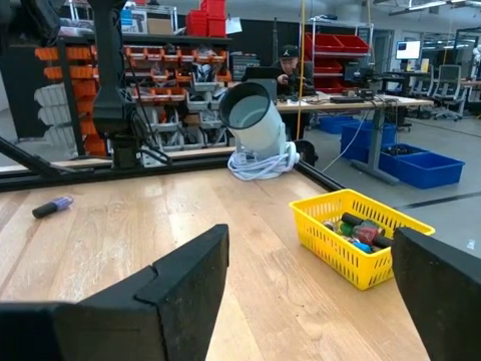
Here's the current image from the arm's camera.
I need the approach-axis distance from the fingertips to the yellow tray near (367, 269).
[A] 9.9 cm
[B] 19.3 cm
B
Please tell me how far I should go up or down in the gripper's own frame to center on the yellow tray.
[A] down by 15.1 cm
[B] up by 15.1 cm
A
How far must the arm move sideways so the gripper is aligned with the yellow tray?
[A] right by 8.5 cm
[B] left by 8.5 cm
A
